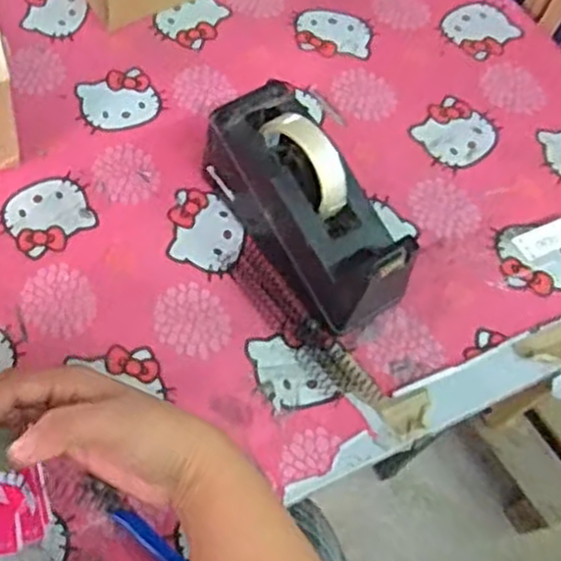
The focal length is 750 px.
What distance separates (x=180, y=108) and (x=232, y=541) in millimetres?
453

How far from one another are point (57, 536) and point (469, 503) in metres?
0.924

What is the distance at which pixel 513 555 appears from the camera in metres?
1.310

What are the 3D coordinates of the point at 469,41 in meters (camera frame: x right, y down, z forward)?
(0.195, -0.255, 0.837)

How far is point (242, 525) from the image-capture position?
424 mm

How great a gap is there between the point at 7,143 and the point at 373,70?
1.261ft

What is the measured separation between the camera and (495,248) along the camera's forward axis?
72.0cm

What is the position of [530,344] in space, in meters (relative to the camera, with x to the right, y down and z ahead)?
(0.199, 0.051, 0.675)

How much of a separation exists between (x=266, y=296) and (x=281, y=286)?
1.7cm

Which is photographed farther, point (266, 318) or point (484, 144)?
point (484, 144)

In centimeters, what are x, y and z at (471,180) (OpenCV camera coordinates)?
(17.4, -9.6, 75.3)

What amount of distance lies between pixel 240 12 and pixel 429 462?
0.836 meters

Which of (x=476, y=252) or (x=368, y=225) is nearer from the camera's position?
(x=368, y=225)

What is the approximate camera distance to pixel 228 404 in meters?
0.611

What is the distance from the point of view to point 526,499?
1.300 metres

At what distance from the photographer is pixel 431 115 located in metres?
0.781

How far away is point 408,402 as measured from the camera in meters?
0.638

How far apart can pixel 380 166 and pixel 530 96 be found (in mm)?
181

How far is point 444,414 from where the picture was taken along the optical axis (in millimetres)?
637

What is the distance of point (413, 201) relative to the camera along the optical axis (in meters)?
0.730
